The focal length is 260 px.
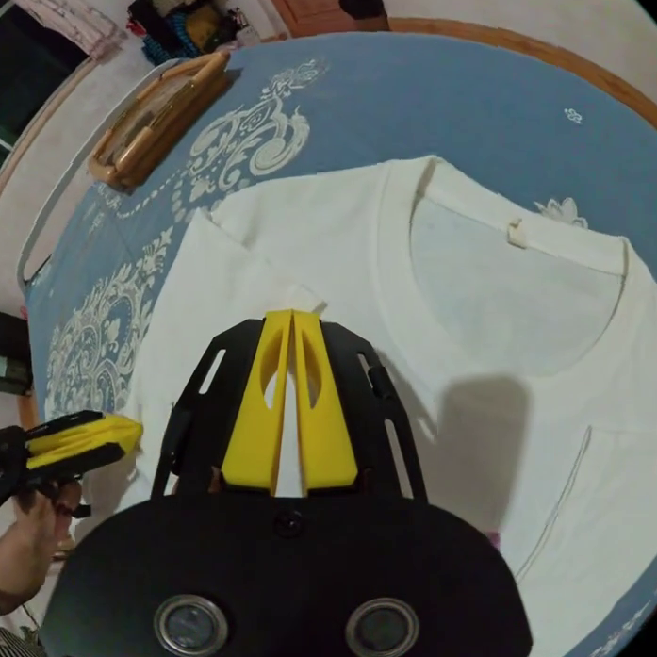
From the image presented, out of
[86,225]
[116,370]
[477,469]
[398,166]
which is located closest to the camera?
[477,469]

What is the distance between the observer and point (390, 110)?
33.9cm

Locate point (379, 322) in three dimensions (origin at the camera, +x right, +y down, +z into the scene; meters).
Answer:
(0.051, -0.006, 0.266)

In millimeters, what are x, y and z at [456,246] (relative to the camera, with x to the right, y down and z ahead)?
(143, -88, 267)

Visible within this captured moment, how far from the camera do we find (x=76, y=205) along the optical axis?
72.4 cm

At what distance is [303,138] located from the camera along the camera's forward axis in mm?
381

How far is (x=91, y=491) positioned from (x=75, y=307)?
492mm

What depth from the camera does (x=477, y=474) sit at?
0.210m

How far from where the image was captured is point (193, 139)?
0.512 metres

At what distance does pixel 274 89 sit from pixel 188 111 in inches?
10.26

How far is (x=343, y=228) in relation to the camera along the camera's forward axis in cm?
31.2

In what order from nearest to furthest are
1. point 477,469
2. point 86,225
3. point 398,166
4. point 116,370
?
point 477,469, point 398,166, point 116,370, point 86,225

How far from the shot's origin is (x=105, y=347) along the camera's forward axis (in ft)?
1.368

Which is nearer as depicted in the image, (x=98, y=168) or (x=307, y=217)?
(x=307, y=217)

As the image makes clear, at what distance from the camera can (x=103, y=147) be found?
0.616 metres

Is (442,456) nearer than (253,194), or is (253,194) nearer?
(442,456)

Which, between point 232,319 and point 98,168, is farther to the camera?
point 98,168

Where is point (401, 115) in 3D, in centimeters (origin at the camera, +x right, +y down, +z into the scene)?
(12.7, -33.0, 33.0)

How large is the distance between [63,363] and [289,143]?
30.21 inches

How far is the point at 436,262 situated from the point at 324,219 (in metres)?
0.150

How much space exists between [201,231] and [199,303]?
13.1cm

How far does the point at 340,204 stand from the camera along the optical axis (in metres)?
0.321

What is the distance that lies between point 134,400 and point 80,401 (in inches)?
10.38
